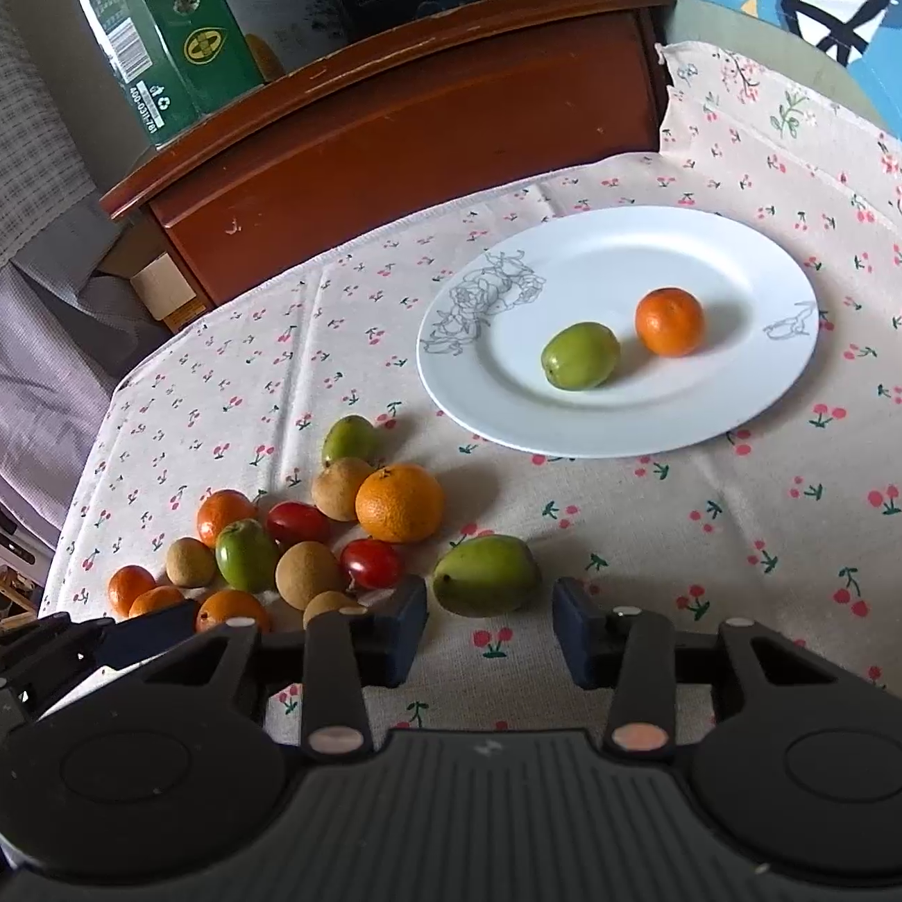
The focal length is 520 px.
Prompt: Is the green fruit at 580,356's width under 0.044 metres?
Response: Yes.

Prompt: Which is farther from the spot the photo was taken from, the green fruit at 580,356 or the white oval plate at 702,235? Tell me briefly.
Response: That would be the white oval plate.

Prompt: Order the small orange at 670,322 and the cherry-print cloth at 841,555 by distance to the camera: which is closest? Tell me briefly.
Response: The closer one is the cherry-print cloth.

